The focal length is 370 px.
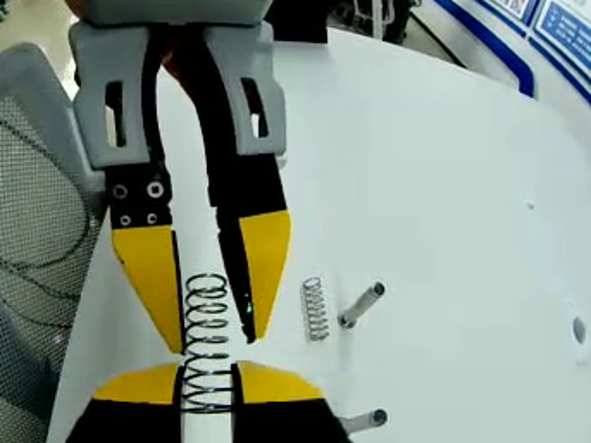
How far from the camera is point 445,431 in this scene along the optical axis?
0.261m

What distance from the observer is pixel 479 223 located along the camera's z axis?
44.2 centimetres

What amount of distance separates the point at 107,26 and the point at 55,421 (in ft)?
0.804

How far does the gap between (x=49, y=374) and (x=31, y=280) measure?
0.085 metres

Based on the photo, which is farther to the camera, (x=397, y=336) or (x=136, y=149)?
(x=397, y=336)

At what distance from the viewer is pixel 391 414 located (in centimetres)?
26.1

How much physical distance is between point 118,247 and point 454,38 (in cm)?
400.8

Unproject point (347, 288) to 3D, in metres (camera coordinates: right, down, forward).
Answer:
(0.048, 0.060, 0.324)

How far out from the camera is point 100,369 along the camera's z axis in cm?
21.7

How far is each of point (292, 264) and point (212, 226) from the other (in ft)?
0.261

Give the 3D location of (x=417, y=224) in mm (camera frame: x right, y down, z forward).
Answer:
(142, 6, 404)

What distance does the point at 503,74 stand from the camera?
2558 millimetres

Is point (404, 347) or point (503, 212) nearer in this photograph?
point (404, 347)

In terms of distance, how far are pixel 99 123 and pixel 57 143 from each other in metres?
0.207

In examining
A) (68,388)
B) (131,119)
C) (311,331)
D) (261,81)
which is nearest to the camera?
(131,119)

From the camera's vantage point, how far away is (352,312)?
286 millimetres

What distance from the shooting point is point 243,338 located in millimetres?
268

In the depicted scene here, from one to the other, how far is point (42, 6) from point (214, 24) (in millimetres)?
3377

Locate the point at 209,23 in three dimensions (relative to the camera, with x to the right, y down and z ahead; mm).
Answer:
(-32, -81, 131)

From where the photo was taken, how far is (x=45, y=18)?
2.006m

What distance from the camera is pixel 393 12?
2207 mm

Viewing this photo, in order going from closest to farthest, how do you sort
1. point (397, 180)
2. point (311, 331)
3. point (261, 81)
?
point (261, 81) < point (311, 331) < point (397, 180)
